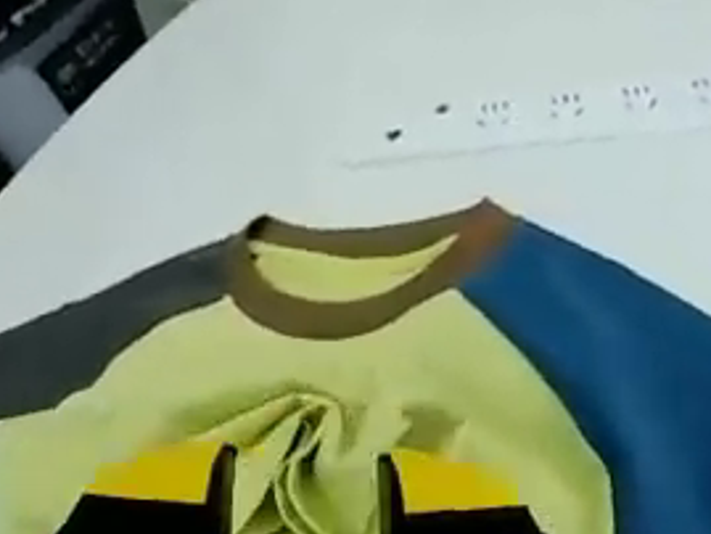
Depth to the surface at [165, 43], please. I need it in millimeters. 712 millimeters.
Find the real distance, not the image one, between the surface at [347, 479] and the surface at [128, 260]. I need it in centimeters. 23.2 centimeters.
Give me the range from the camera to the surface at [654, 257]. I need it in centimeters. 20.4 centimeters.
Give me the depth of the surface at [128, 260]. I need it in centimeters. 34.5 centimeters.
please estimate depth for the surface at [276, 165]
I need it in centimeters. 35.8 centimeters.
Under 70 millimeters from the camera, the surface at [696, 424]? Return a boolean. False
